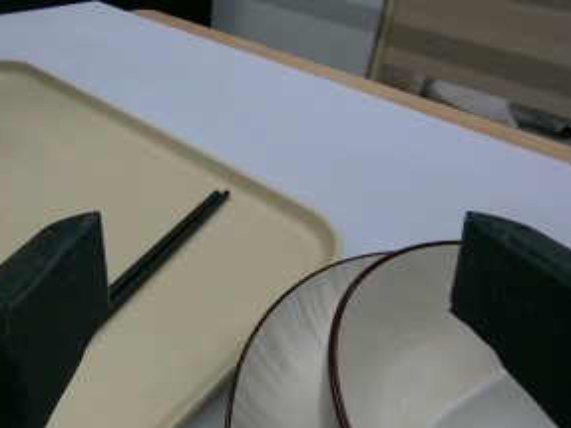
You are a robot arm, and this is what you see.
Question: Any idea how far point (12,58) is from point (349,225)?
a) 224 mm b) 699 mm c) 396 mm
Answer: c

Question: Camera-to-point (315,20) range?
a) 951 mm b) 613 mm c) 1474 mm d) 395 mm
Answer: c

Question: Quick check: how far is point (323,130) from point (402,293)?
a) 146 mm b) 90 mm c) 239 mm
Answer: c

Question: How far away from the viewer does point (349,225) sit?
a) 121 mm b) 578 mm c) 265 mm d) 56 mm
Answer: c

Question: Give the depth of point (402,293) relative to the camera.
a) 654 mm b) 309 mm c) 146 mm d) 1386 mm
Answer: c

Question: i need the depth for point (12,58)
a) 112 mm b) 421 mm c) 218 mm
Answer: b

